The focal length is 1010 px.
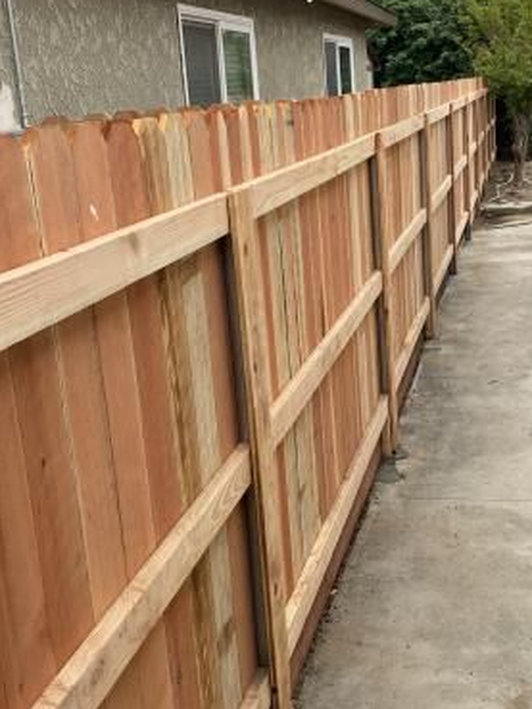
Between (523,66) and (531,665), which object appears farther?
(523,66)

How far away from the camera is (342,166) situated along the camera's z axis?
410cm

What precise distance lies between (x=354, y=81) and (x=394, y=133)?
982 centimetres

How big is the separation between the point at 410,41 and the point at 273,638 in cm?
2030

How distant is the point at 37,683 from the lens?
1.64m

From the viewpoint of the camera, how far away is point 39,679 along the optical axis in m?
1.65

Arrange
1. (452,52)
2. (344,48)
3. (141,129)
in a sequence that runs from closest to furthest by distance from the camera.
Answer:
1. (141,129)
2. (344,48)
3. (452,52)

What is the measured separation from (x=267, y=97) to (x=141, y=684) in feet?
27.8

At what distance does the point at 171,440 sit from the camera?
2253 millimetres

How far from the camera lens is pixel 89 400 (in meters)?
1.84

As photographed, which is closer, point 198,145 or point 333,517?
point 198,145

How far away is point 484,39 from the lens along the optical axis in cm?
1956

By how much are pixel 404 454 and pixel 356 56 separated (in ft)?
35.9

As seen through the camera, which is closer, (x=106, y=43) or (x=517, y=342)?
(x=106, y=43)

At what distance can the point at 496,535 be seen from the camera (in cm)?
439

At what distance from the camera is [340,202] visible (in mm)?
4264

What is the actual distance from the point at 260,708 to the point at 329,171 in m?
1.97

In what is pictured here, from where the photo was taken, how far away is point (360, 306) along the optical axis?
14.9 ft

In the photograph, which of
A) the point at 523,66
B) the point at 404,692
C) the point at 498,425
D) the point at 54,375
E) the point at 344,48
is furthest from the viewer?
the point at 523,66

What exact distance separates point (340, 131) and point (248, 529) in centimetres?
210

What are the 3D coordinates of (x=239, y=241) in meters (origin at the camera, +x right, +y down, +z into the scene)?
(-0.07, -0.29, 2.65)

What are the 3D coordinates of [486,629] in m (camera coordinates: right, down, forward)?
(0.80, 1.00, 3.64)

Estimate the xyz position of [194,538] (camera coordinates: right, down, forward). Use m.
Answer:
(-0.16, 0.42, 2.30)
